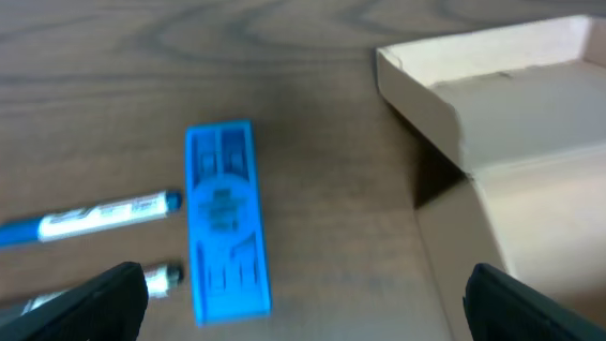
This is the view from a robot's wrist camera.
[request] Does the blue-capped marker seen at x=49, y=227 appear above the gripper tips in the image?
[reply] yes
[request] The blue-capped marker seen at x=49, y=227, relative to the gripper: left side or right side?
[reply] left
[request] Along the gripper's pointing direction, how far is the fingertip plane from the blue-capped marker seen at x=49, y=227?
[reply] roughly 13.2 cm
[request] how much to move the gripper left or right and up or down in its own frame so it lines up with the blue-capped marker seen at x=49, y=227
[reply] left: 18.5 cm, then down: 8.3 cm
